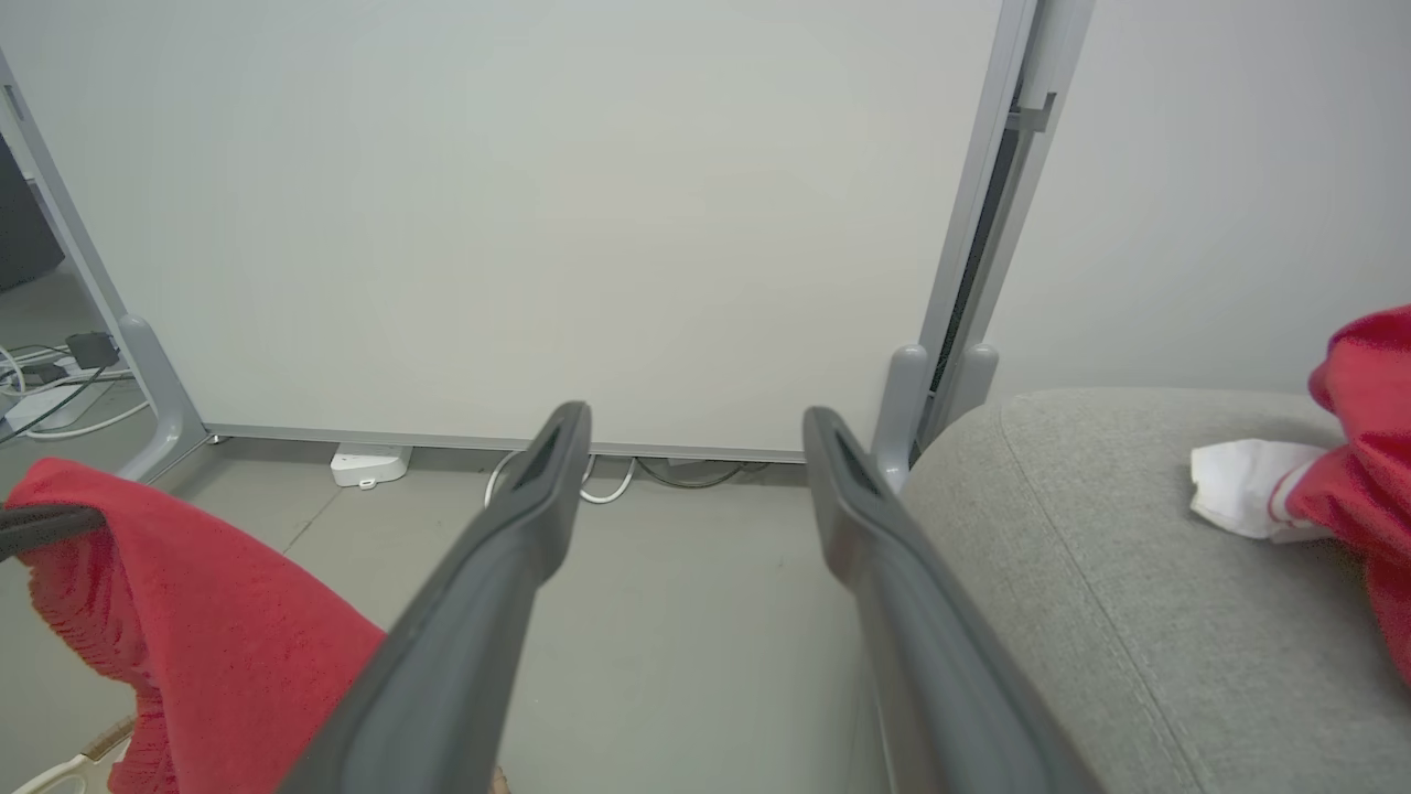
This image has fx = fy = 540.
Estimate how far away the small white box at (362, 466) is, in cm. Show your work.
Actual size ≈ 10.2 cm
Edge pixels: (330, 465), (407, 468)
Size in pixels = sqrt((407 - 330)^2 + (468 - 465)^2) = 77 px
Depth = focal length * actual size / size in pixels = 540 * 10.2 / 77 = 71.5 cm
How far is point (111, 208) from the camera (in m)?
0.562
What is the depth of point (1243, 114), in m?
0.467
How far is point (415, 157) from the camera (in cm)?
52.3
